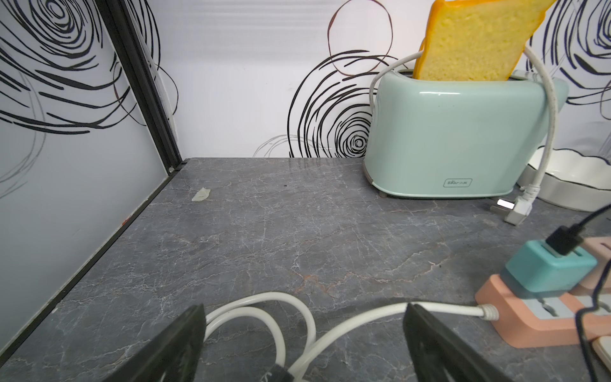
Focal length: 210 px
The sideways correction needed to align the end effector with the teal charger at (539, 273) is 19.0 centimetres right.
For the fingertips to be even with the teal charger at (539, 273), the arm must advance 6.3 centimetres.
